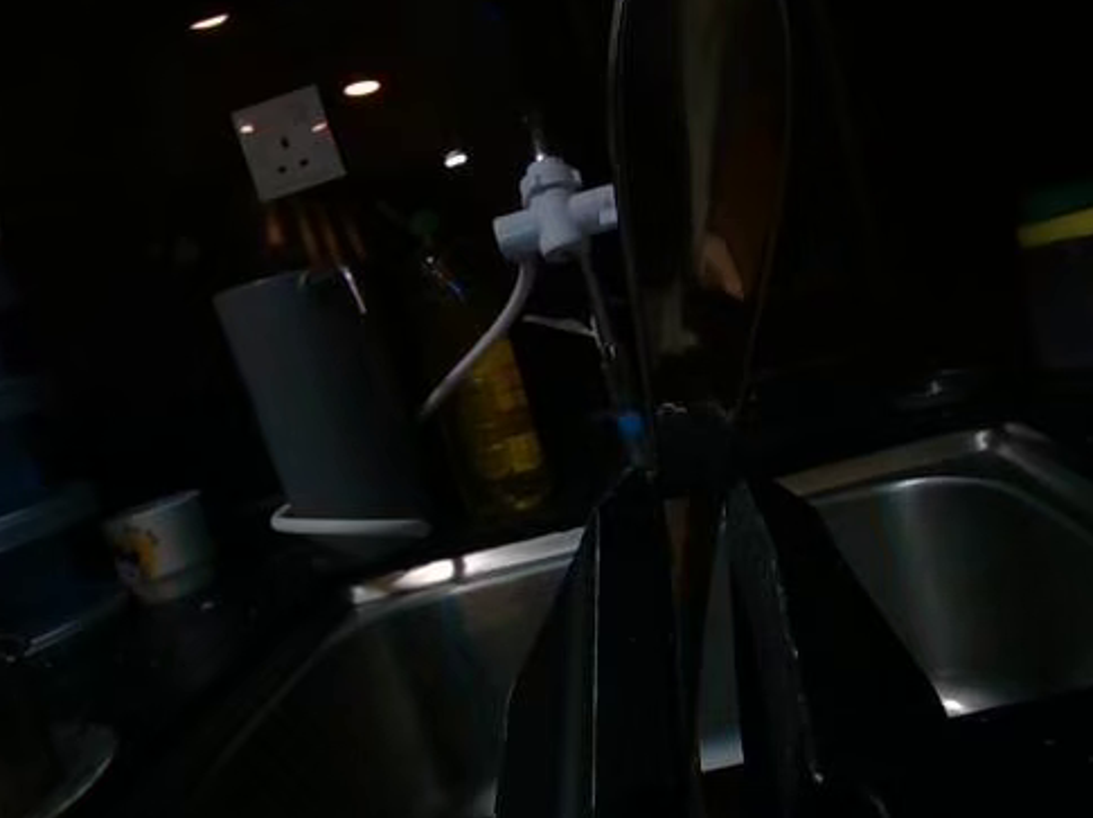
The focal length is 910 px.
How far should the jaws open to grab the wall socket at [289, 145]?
7.9 cm

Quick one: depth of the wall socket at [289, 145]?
78.3 cm

